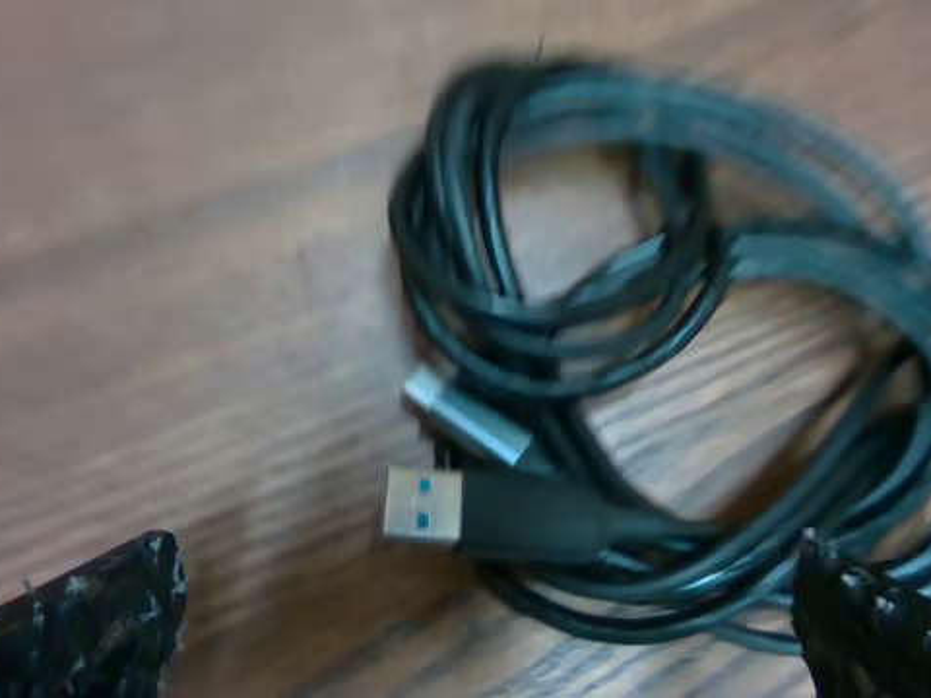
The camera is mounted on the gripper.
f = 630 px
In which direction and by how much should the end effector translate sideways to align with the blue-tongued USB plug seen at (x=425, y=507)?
left 1.2 centimeters
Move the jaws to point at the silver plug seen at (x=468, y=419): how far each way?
left 0.5 centimeters; up 0.4 centimeters
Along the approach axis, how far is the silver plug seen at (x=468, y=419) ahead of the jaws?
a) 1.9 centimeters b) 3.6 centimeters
b
